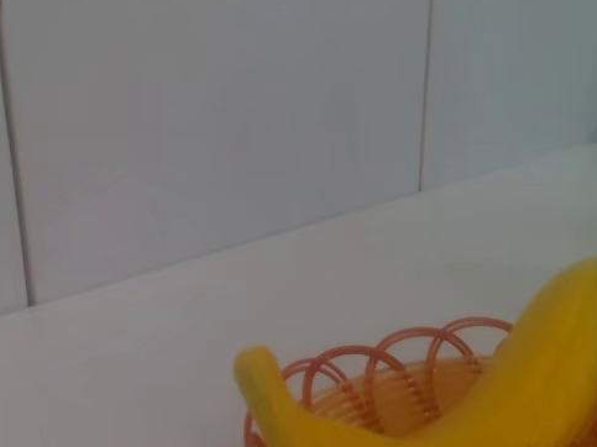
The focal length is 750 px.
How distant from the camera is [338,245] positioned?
584 millimetres

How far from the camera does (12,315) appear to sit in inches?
18.03

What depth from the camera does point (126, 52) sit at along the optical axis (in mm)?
466

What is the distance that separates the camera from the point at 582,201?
0.700 metres

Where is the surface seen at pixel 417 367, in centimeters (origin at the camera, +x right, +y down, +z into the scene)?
(5.1, 6.2, 32.7)

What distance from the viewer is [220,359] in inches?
16.03

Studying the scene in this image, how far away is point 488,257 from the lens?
1.839ft

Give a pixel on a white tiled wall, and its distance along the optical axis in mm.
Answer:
(199, 85), 511 mm

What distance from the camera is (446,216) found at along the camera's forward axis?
2.151ft

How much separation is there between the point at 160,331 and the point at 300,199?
0.210 m

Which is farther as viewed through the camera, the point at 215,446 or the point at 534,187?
the point at 534,187

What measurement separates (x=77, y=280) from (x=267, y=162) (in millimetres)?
172

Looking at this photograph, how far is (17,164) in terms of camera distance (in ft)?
1.436

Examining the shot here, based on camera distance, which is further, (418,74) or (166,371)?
(418,74)

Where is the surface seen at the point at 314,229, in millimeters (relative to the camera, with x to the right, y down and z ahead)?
(13, 5, 619)

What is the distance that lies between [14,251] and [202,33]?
186 mm

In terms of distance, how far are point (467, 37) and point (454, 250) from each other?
23.8 centimetres
